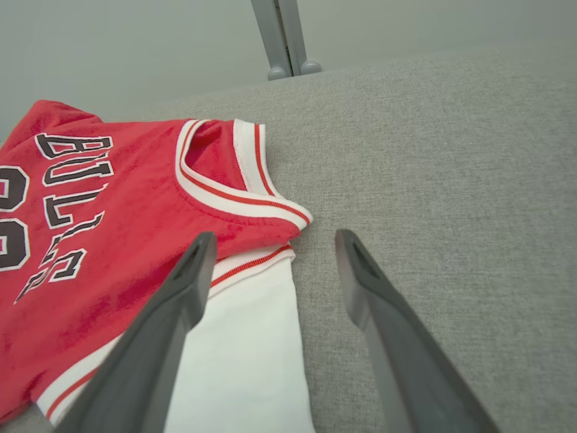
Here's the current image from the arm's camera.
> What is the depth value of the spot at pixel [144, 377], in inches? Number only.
2.3
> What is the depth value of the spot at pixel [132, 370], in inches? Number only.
2.3
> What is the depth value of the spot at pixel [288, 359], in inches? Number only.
5.5
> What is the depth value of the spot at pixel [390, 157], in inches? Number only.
8.1
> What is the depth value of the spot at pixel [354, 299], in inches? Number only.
3.4
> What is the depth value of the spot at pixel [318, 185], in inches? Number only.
8.0
